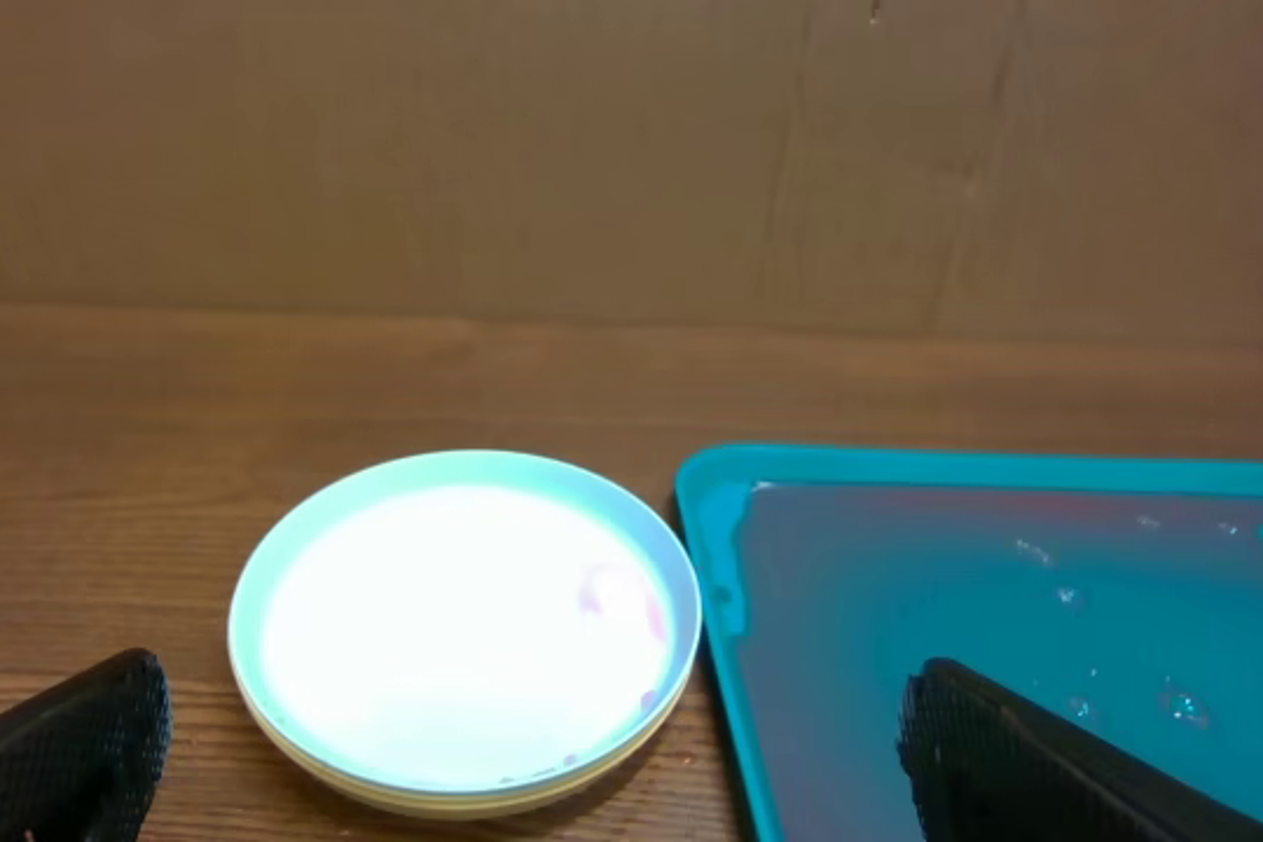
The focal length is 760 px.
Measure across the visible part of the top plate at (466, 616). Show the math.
True span ~ 18.1 cm
Opposite edges: (230, 623), (698, 623)
Apparent span = 698 - 230 = 468 px
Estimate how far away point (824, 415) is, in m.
0.498
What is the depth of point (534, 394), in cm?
50.9
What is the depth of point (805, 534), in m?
0.384
